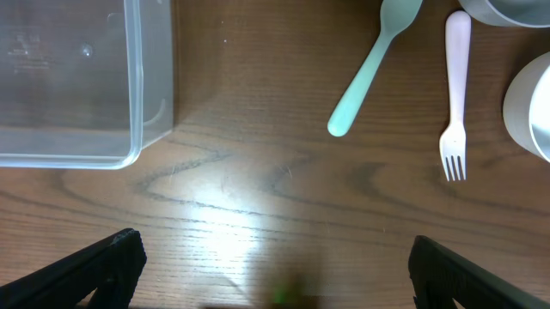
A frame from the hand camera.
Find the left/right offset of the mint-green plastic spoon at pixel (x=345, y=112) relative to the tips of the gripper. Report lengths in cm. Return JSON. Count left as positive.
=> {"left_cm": -7.0}
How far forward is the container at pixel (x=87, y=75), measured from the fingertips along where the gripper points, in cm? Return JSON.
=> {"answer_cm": 21.2}
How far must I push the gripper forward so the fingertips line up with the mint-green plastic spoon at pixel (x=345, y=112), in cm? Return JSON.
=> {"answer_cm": 19.5}
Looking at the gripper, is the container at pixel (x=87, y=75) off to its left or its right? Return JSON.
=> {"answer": "left"}
